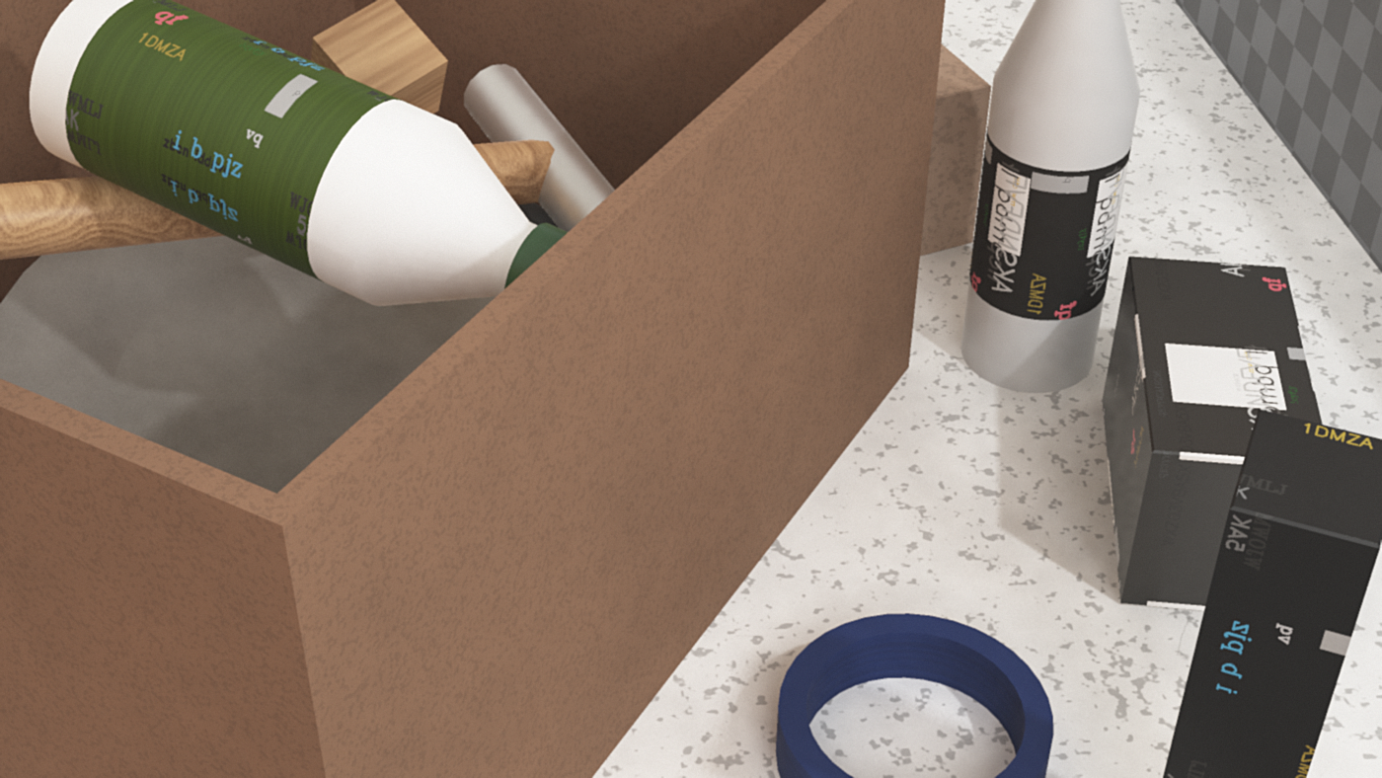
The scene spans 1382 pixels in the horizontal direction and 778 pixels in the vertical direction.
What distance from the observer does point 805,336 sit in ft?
2.33

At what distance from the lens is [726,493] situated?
68.7cm

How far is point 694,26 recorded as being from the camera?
790mm

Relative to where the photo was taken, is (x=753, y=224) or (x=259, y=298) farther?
(x=259, y=298)

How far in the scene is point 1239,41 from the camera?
1.05 meters

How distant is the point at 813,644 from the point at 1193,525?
151 millimetres

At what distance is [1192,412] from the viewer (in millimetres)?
696

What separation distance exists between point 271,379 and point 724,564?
0.599 ft

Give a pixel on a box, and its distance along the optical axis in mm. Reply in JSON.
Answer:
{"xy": [1191, 412], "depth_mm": 696}

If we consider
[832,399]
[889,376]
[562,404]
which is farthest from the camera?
[889,376]

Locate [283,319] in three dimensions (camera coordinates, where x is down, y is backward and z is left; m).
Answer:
(-0.027, -0.711, 0.155)

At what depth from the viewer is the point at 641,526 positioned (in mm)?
625

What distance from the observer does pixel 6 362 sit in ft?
2.17

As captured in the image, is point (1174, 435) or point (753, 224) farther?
point (1174, 435)

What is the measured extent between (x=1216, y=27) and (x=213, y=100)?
0.68 metres

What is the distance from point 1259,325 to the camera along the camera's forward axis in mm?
740

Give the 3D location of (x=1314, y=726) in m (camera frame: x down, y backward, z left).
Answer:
(0.093, -0.516, -0.172)

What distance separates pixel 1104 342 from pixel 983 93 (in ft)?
0.42
